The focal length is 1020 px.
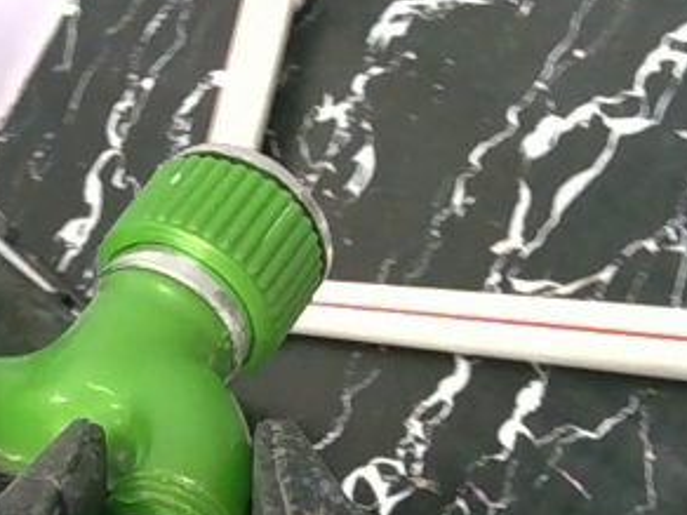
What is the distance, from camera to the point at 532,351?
397 mm

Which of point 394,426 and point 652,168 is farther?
point 394,426

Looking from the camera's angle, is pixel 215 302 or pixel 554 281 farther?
pixel 554 281

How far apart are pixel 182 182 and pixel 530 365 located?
0.864 feet

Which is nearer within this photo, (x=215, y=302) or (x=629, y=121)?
(x=215, y=302)

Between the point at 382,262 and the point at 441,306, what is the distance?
5.5 cm

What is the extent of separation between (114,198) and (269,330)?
16.52 inches

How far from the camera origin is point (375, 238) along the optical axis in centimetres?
47.2

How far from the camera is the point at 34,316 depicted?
0.719 feet

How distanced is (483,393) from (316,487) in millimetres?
316

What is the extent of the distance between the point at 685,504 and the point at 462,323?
0.10 meters

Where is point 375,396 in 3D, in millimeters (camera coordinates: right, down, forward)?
(13, 61, 448)

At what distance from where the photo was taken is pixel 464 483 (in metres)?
0.41

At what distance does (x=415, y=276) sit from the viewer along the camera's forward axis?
1.495 ft

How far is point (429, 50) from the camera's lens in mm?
487

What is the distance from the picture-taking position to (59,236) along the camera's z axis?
593 millimetres

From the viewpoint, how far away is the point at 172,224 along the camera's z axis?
0.17 meters

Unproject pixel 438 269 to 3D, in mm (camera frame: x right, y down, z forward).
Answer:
(40, 6, 450)

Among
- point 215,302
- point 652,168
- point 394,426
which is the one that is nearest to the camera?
point 215,302

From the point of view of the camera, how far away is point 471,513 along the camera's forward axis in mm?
409

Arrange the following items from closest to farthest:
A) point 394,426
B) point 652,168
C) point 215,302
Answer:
point 215,302, point 652,168, point 394,426

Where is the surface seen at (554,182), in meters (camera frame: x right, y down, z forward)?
(0.085, -0.030, 0.433)

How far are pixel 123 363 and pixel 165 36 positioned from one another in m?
0.47
